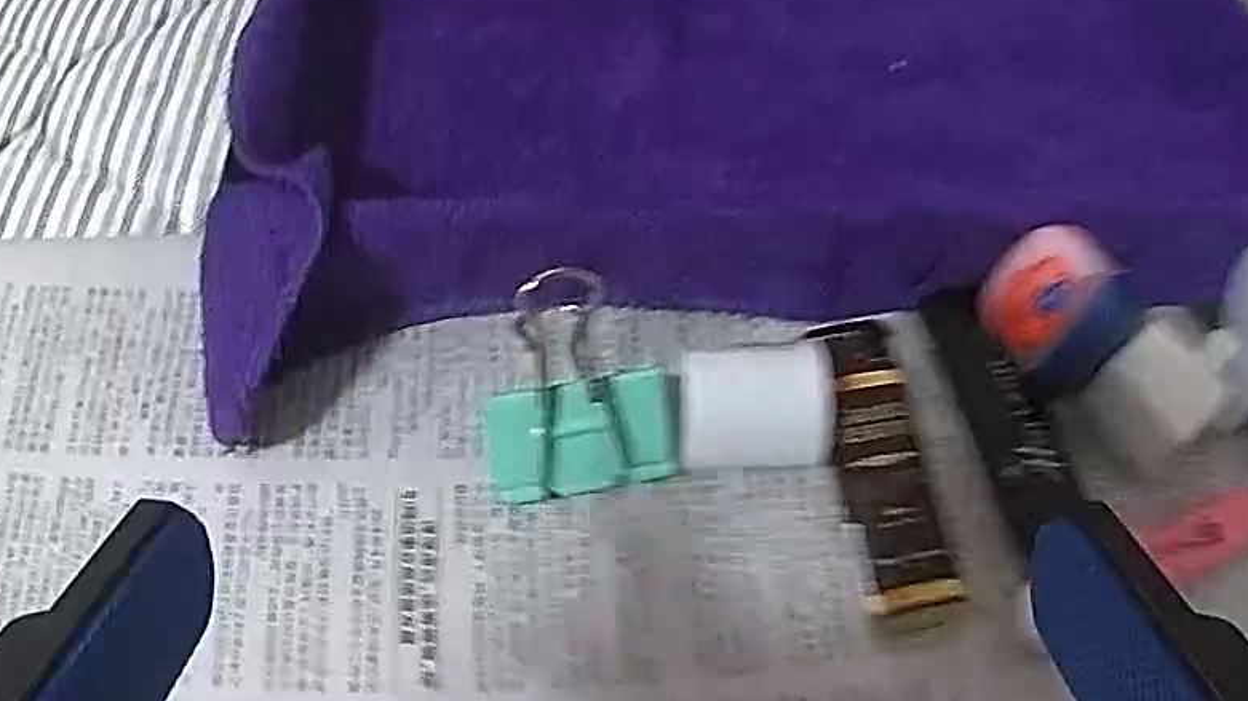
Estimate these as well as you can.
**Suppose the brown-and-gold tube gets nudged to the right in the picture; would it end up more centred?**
no

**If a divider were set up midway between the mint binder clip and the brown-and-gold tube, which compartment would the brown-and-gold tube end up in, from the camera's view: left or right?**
right

